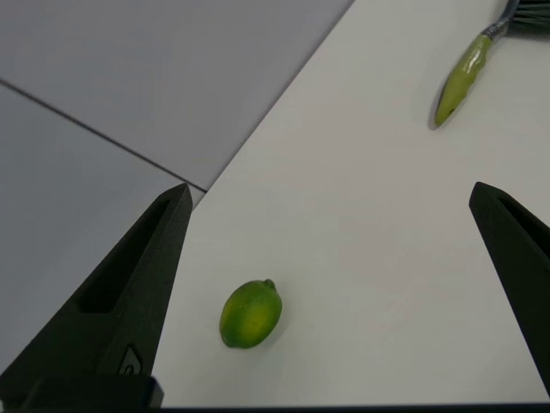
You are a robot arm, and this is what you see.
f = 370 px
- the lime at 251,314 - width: 8.0 centimetres
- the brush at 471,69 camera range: 43.4 centimetres
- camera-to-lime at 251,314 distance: 41.6 centimetres
